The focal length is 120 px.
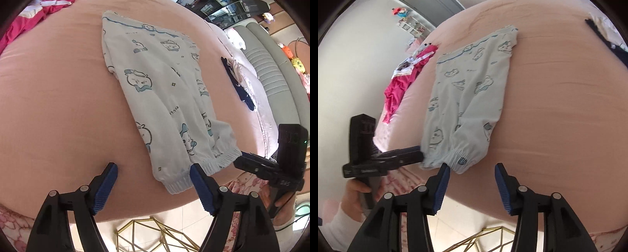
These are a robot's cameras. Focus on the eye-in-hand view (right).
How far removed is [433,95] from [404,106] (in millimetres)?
210

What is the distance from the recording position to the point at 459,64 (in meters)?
0.274

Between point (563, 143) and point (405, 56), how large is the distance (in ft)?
8.445

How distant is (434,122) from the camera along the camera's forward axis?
0.746 ft

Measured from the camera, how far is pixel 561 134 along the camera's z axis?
115 mm

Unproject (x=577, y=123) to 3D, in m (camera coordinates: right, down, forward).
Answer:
(0.125, -0.014, 0.105)

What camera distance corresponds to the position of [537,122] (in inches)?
5.36

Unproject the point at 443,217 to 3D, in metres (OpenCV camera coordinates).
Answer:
(-0.211, 0.582, 0.689)

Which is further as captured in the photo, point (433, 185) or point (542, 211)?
point (433, 185)

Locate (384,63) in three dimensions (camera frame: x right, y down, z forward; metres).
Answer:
(-1.556, -1.239, 1.388)

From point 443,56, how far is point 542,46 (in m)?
0.325

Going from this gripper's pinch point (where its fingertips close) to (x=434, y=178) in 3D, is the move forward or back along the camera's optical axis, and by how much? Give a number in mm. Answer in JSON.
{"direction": "back", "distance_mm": 38}

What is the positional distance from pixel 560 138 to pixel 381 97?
7.397ft

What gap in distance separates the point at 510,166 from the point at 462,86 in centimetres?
17.0

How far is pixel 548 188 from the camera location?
0.106 meters

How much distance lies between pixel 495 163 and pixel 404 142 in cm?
28.4

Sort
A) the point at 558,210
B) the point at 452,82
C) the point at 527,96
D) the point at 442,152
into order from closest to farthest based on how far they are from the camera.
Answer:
the point at 558,210
the point at 527,96
the point at 442,152
the point at 452,82

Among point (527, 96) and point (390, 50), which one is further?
point (390, 50)

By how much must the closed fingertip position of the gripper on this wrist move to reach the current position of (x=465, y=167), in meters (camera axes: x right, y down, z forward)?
(-0.012, 0.005, 0.023)

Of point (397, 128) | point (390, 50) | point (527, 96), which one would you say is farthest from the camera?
point (390, 50)

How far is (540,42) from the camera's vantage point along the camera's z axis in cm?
16.5

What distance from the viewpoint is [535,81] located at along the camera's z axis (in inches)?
6.00

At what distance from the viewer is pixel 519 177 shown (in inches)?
5.07

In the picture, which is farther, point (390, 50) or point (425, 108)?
point (390, 50)

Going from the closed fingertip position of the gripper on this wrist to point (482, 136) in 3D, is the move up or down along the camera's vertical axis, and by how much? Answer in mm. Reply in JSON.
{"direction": "up", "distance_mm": 34}

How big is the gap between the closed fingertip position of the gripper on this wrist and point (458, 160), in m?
0.030

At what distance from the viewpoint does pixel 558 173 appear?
0.341 feet
